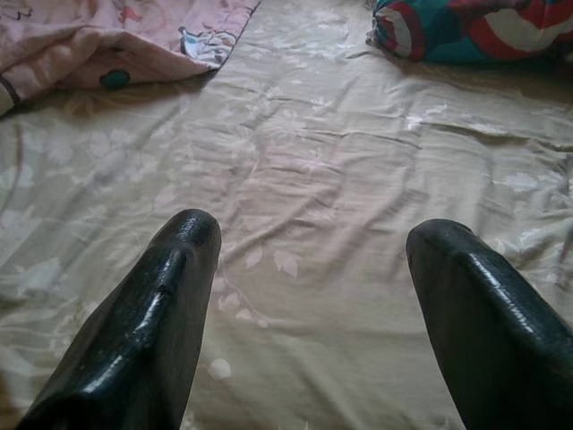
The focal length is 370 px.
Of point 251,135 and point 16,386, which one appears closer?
point 16,386

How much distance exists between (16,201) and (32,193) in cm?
2.0

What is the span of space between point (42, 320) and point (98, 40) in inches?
17.94

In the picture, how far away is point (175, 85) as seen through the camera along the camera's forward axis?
69.5cm

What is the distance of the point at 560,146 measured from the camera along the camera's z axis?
716 mm

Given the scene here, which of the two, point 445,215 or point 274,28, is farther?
point 274,28

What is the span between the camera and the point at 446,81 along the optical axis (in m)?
0.847

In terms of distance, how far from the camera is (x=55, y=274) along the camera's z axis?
402 mm

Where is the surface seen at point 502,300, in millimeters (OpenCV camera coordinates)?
(38, 15, 64)

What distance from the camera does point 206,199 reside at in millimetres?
511

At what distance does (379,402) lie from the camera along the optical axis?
35.7 centimetres

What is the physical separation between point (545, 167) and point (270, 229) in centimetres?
54.9

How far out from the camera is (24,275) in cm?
39.4

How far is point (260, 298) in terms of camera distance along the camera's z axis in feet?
1.370

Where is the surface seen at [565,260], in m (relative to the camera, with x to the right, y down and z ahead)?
(0.398, 0.065, 0.513)

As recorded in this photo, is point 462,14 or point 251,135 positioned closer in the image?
point 251,135

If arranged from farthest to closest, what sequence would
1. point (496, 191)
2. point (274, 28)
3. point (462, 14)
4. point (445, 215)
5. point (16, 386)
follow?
1. point (274, 28)
2. point (462, 14)
3. point (496, 191)
4. point (445, 215)
5. point (16, 386)

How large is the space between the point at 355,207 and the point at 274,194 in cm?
12.2

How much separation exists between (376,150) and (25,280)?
21.34 inches

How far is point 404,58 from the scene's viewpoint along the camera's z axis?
89.6cm

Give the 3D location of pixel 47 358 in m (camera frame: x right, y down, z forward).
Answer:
(-0.232, 0.139, 0.350)

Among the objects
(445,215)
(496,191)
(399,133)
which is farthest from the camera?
(399,133)

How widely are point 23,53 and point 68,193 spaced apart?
0.263m
